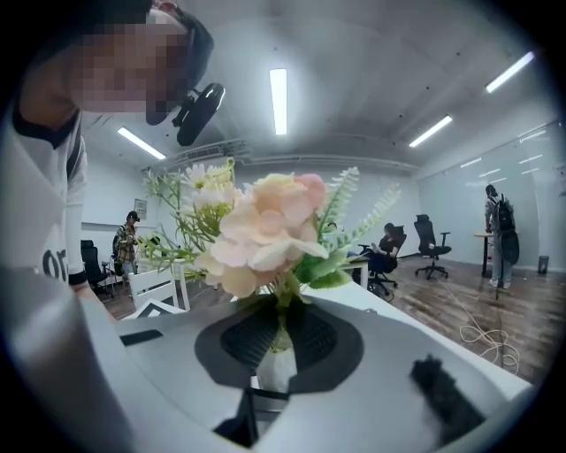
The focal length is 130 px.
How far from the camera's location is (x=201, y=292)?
213.2 centimetres

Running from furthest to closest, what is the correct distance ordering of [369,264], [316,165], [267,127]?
[316,165] → [267,127] → [369,264]

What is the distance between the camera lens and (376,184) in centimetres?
332.8

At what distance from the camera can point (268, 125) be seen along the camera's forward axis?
270.7 centimetres

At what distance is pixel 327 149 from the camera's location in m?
3.305

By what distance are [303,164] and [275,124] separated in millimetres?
1657

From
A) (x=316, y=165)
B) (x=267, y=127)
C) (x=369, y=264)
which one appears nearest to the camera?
(x=369, y=264)

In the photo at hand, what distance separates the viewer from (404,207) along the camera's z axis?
127.28 inches

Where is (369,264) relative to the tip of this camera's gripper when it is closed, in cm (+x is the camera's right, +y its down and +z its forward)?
(136.0, 57.2, 178.6)

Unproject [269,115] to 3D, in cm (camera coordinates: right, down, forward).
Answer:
(-34.8, -244.3, 243.2)

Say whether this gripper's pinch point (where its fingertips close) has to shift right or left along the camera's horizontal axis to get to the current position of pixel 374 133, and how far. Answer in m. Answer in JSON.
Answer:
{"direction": "right", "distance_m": 2.610}

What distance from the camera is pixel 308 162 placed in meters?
3.081

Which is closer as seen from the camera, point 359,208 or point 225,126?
point 225,126

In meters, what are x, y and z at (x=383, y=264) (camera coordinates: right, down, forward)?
(1.547, 0.598, 1.779)

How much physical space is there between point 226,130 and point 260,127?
0.806 meters

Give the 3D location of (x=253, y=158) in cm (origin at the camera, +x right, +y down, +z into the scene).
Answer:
(-73.2, -155.7, 284.3)

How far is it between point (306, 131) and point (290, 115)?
70.9 cm

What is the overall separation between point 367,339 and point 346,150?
4254 mm

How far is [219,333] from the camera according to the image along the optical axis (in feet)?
0.267

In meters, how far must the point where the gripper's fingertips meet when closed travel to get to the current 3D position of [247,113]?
3.411

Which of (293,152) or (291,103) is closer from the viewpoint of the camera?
(291,103)

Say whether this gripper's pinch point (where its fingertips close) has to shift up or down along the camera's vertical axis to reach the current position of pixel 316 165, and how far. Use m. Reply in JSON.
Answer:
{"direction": "up", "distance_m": 1.687}

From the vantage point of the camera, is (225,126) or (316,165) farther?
(316,165)

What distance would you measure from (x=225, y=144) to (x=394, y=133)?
466.2 centimetres

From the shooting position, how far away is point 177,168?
3.280 metres

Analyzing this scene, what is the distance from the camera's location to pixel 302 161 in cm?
305.0

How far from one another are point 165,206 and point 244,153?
305.9cm
